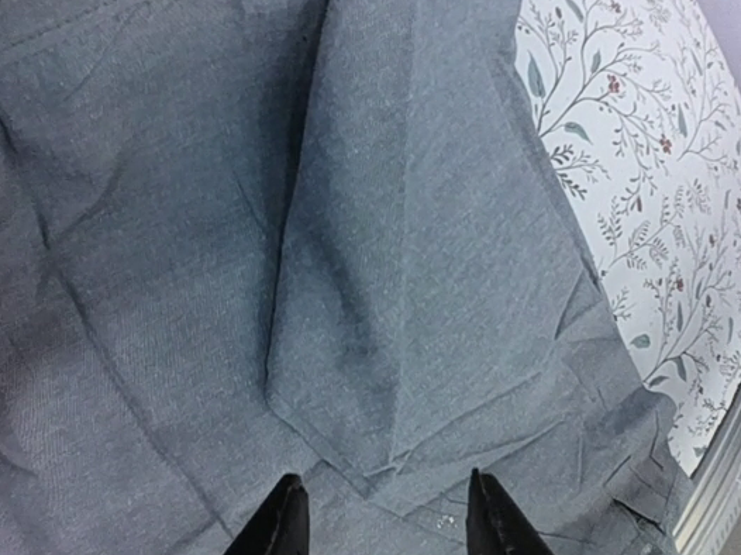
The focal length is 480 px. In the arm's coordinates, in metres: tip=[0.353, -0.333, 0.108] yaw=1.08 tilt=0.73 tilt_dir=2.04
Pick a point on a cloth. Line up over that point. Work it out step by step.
Cloth: at (261, 235)
Where the gripper would land: (271, 408)
Offset right in the image ~ -0.005 m
Offset up in the image ~ 0.071 m
Image right, in the arm's axes = (cos(yaw), sin(yaw)) = (cos(1.08), sin(1.08)) = (0.471, 0.882)
Image up, in the arm's axes = (-sin(yaw), cos(yaw)) = (-0.882, 0.471)
Move = offset right * image right + offset up * image up = -0.005 * (0.471, 0.882) + 0.071 * (-0.882, 0.471) = (-0.065, 0.029) m
Goal = tip + move = (0.353, -0.333) + (-0.065, 0.029) = (0.288, -0.304) m
Length of the move = sqrt((-0.065)**2 + 0.029**2) = 0.071 m
Lined up before the move (within 0.02 m)? 0.071 >= 0.02, so no
